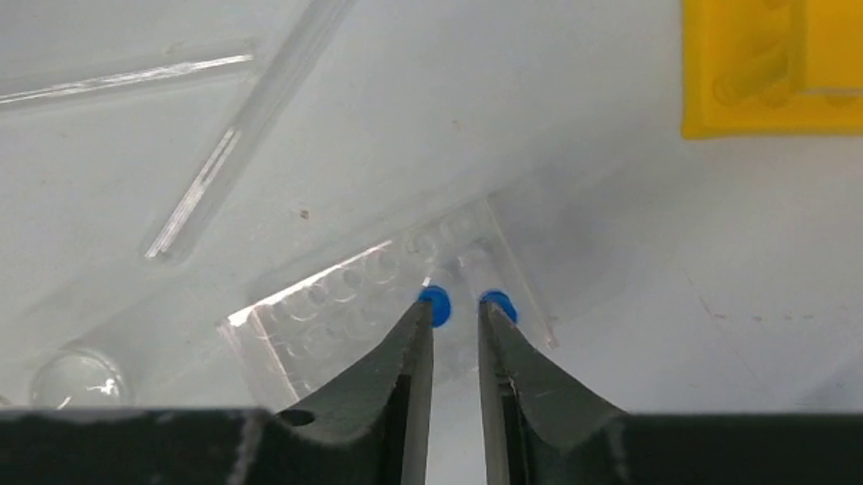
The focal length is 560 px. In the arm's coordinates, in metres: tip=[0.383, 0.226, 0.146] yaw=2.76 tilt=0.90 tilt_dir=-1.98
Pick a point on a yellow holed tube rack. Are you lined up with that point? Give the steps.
Yellow holed tube rack: pixel (792, 53)
Going straight down, the gripper lands at: (448, 286)
Gap right in the image ≈ 0.119 m
Gap up in the image ≈ 0.084 m
Image right, in the arm's axes = (cos(yaw), sin(yaw)) = (cos(2.76), sin(2.76)) = (-0.928, 0.372)
Image up, in the arm's axes = (-sin(yaw), cos(yaw)) = (-0.372, -0.928)
Move = gap right · image right + gap up · image up = 0.119 · (-0.928, 0.372) + 0.084 · (-0.372, -0.928) = (-0.142, -0.034) m
Goal = tip + move = (0.383, 0.226) + (-0.142, -0.034) = (0.241, 0.192) m
Distance to move = √((-0.142)² + (-0.034)²) = 0.146 m
Lined up (within 0.02 m)? 0.146 ≥ 0.02, so no
